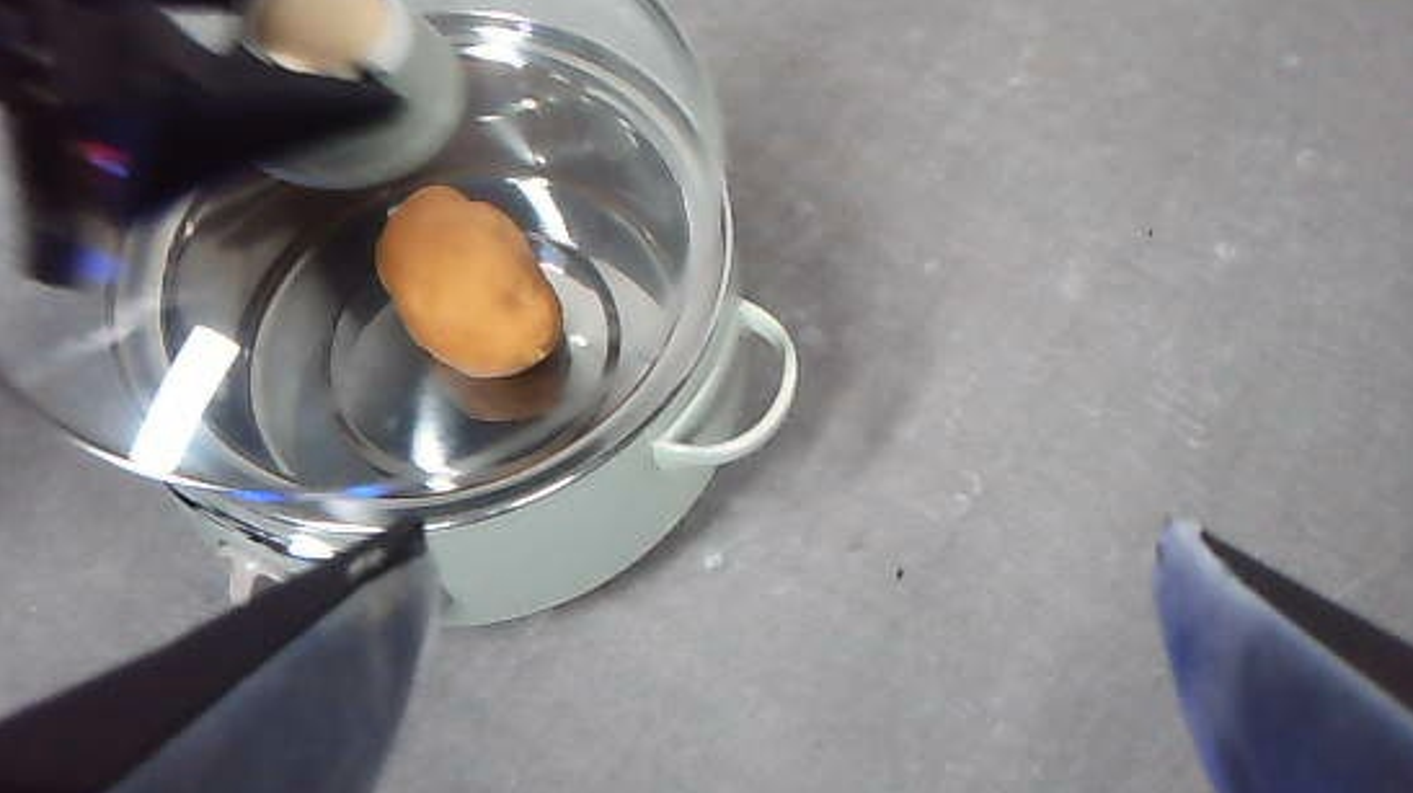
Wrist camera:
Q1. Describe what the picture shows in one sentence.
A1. A dark gripper holds a clear glass lid by its knob over a pale green pot with an orange-brown, potato-like object inside, on a grey surface, with another gripper's two jaws in the foreground.

Q2. will need to grip the potato near <468, 277>, how wide is it
(in centimetres) Answer in a sentence.
A2. The width of the potato near <468, 277> is 5.9 cm.

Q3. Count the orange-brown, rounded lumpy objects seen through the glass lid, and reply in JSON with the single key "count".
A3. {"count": 1}

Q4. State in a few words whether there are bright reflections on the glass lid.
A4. Yes, bright white glare.

Q5. How much length does the potato near <468, 277> have (centimetres)? Answer in a sentence.
A5. The estimate for the length of the potato near <468, 277> is 8.8 cm.

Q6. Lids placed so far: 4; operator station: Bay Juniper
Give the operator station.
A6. Bay Juniper

